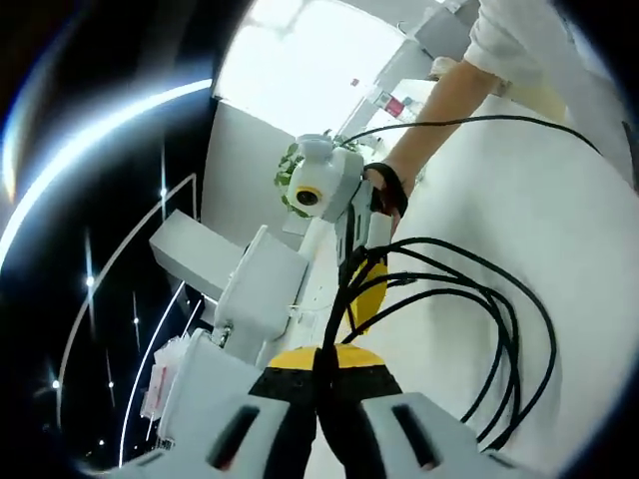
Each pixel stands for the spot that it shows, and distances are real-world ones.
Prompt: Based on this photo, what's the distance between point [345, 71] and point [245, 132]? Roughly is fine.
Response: approximately 157 cm

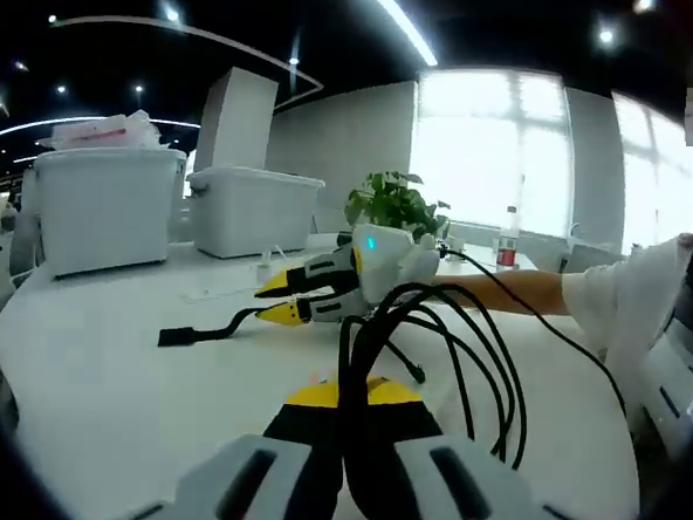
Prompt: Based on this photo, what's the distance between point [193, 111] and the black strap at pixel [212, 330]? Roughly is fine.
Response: approximately 506 cm

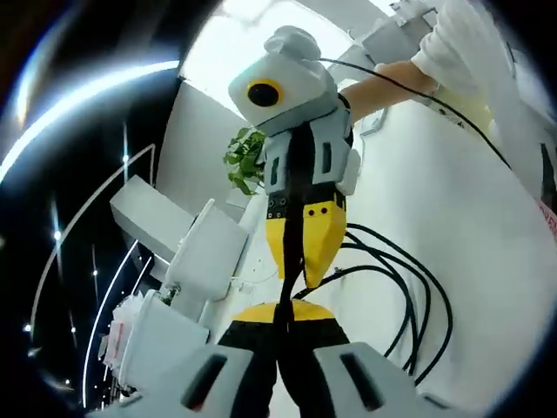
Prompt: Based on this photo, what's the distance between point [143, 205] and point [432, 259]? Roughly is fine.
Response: approximately 326 cm

